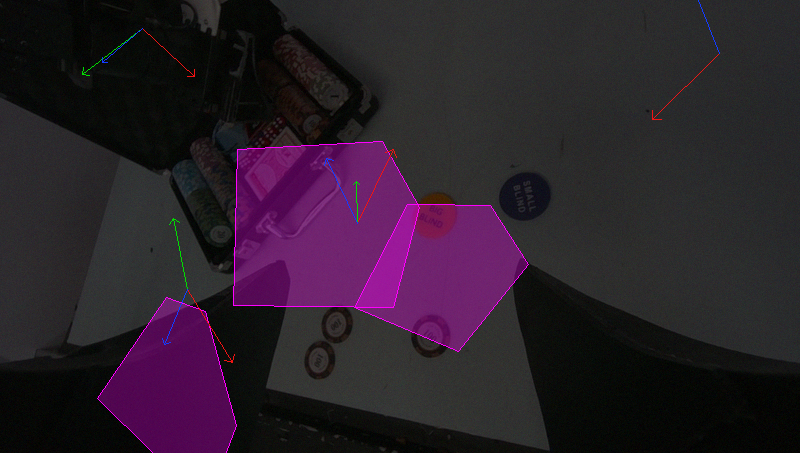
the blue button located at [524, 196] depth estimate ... 0.39 m.
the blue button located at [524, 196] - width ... 0.05 m.
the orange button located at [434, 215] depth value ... 0.43 m.
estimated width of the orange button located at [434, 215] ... 0.05 m.
